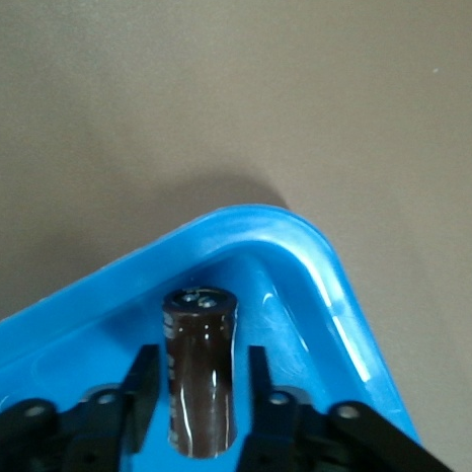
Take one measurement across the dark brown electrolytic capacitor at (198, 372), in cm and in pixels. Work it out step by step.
Real span: about 2.2 cm
Edges: (168, 372), (232, 372)
Span in the image = 232 - 168 = 64 px
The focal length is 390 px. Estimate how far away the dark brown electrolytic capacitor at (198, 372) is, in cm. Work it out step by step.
Distance = focal length * real span / span in the image = 390 * 2.2 / 64 = 13.4 cm
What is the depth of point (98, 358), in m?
0.167
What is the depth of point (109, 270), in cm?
12.8
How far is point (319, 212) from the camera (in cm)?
16.8
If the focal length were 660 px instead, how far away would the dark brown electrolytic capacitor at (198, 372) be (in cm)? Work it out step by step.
Distance = focal length * real span / span in the image = 660 * 2.2 / 64 = 22.7 cm
